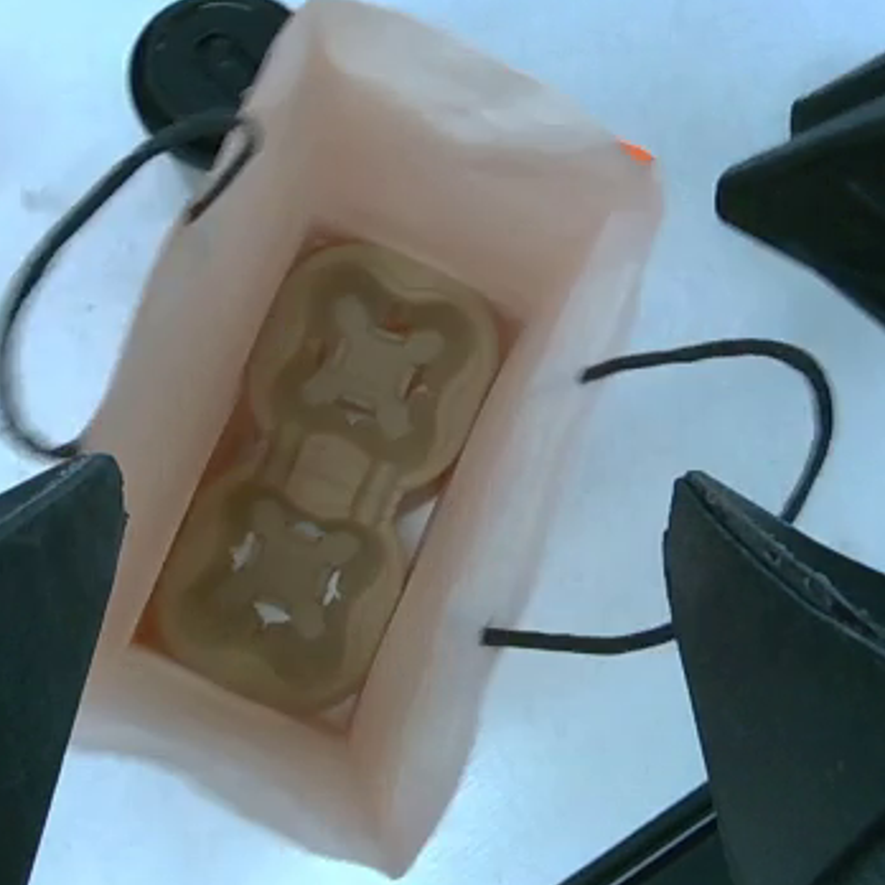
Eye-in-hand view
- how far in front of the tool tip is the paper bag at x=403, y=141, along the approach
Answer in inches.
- I'd say 7 in.
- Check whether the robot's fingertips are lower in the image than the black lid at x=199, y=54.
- Yes.
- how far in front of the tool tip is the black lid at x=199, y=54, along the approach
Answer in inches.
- I'd say 12 in.
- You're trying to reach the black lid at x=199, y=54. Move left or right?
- Left, I think.
